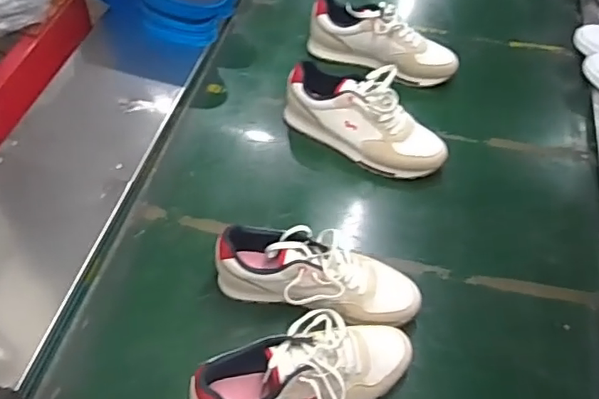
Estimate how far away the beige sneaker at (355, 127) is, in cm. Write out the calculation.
Opposite edges: (289, 73), (447, 157)
True span across the view ≈ 31.9 cm
Apparent span = √((447 - 289)² + (157 - 73)²) = 179 px
Focal length ≈ 560 px
Distance from the camera = focal length · true span / apparent span = 560 · 31.9 / 179 = 99.8 cm
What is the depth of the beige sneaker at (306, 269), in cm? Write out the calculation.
Opposite edges: (215, 252), (420, 291)
True span across the view ≈ 29.7 cm
Apparent span = √((420 - 215)² + (291 - 252)²) = 209 px
Distance from the camera = focal length · true span / apparent span = 560 · 29.7 / 209 = 79.6 cm
